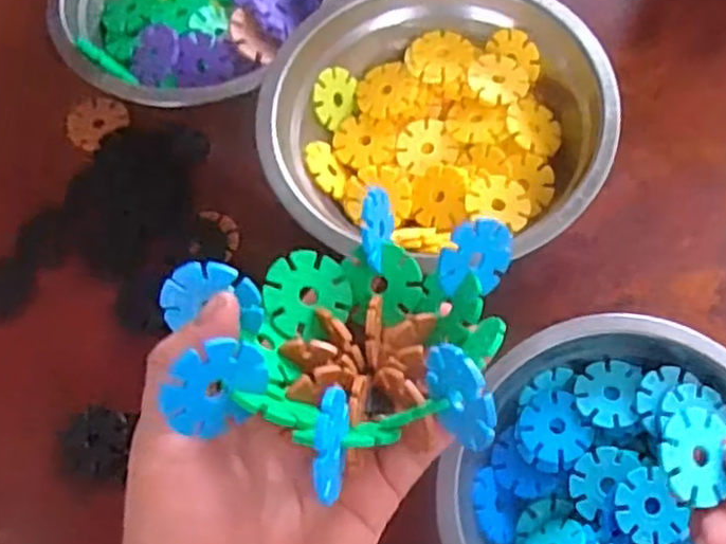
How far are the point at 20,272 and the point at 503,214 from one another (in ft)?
0.793

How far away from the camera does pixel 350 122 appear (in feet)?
1.307

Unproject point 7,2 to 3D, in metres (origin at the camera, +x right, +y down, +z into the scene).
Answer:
(-0.188, -0.145, 0.466)

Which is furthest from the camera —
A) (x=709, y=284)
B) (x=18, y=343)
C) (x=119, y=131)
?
(x=119, y=131)

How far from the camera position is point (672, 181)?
0.366 meters

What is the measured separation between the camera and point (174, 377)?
21.9 cm

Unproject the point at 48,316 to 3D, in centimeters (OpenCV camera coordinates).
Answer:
(-14.9, 2.4, 39.7)

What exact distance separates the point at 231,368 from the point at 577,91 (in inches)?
9.09

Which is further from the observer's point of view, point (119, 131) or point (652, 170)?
point (119, 131)

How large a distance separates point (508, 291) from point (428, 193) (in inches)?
2.50

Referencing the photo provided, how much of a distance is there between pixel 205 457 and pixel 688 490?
152 mm

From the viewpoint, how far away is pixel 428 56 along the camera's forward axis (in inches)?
15.37

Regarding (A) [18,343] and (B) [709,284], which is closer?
(B) [709,284]

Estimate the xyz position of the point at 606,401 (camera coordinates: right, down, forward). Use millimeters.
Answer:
(105, 56, 300)

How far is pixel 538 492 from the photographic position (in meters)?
0.297

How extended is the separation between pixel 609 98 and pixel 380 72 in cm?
12.3

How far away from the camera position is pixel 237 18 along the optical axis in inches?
15.55

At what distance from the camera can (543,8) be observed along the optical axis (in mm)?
368

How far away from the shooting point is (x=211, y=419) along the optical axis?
9.07 inches

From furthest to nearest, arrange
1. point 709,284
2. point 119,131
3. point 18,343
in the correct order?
point 119,131 → point 18,343 → point 709,284

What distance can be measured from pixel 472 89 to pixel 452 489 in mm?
205

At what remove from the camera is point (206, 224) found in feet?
1.304
